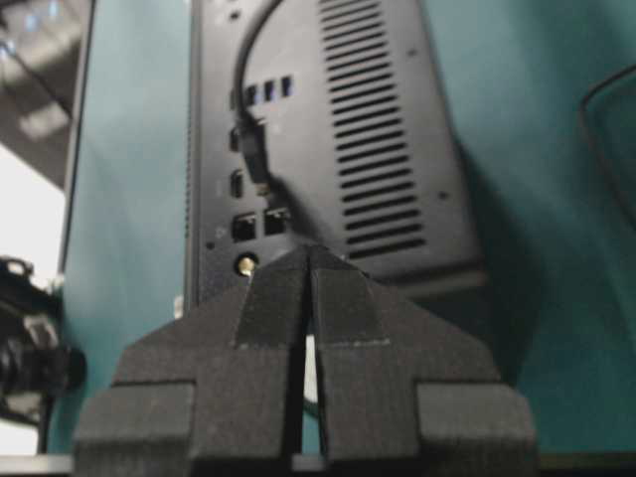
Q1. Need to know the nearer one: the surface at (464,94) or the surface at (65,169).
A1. the surface at (464,94)

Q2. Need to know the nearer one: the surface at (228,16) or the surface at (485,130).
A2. the surface at (228,16)

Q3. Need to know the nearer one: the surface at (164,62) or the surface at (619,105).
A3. the surface at (619,105)

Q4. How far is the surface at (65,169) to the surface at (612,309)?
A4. 48 cm

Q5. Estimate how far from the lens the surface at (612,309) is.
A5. 40 cm

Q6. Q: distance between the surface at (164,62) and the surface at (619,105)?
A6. 41 cm

